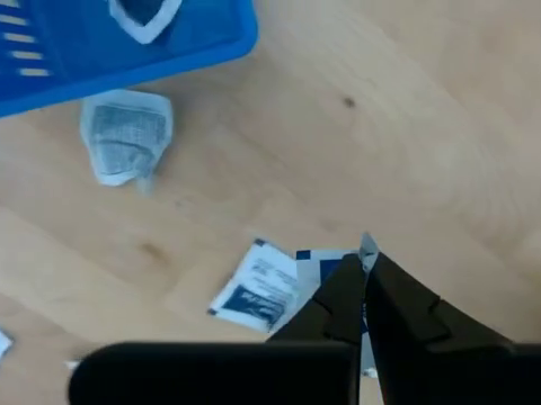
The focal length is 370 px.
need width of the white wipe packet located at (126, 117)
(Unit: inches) 1.6
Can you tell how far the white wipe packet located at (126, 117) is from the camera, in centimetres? 17.3
